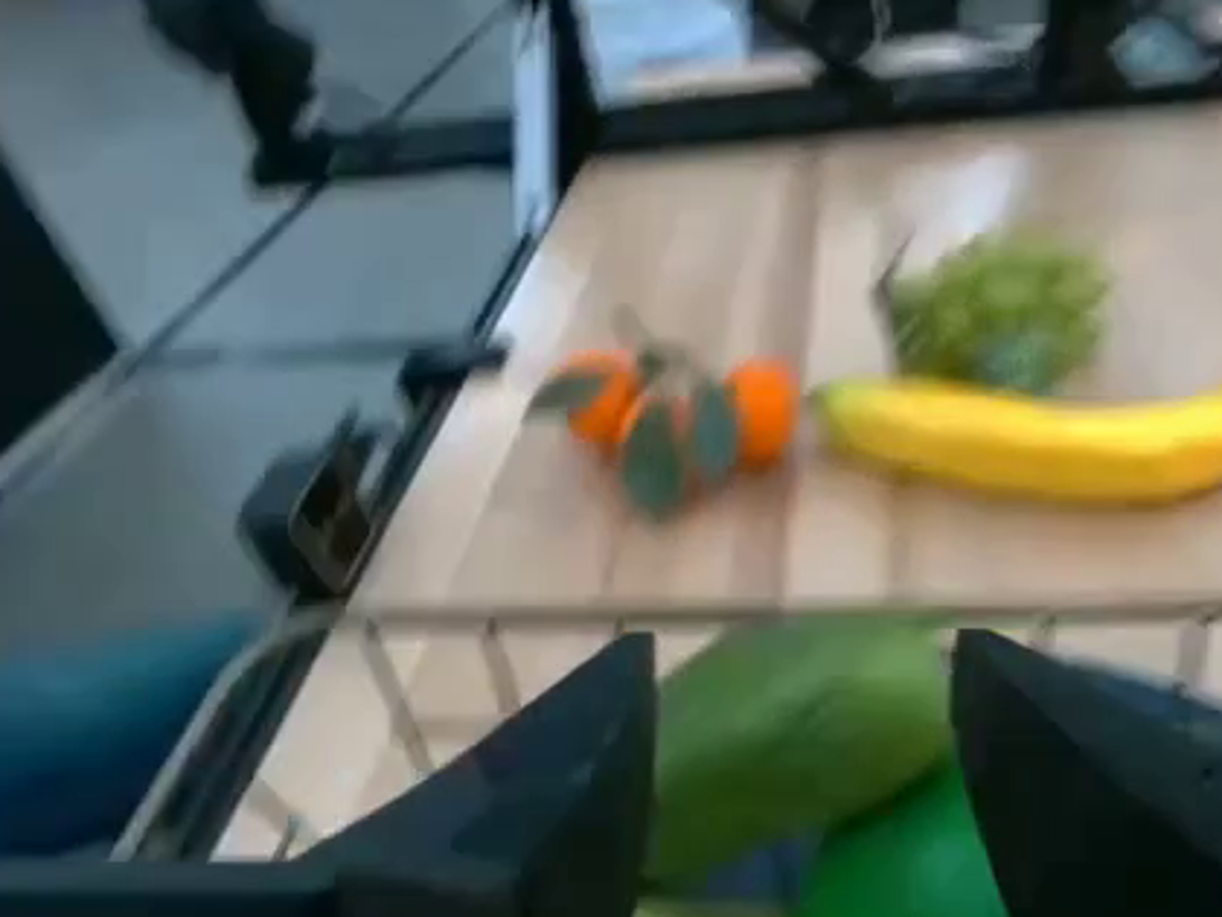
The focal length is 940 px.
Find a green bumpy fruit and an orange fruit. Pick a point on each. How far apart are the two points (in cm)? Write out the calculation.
Green bumpy fruit: pixel (993, 321), depth ≈ 39.6 cm
Orange fruit: pixel (760, 385), depth ≈ 39.8 cm
Gap across the image ≈ 10.2 cm
Depth gap = 39.8 − 39.6 = 0.2 cm
Straight-line distance = √(gap across the image² + depth gap²) = √(10.2² + 0.2²) = 10.2 cm
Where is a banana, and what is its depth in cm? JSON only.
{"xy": [1066, 452], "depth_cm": 35.6}
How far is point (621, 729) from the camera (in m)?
0.080
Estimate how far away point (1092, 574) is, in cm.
34.3
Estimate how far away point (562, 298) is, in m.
0.554
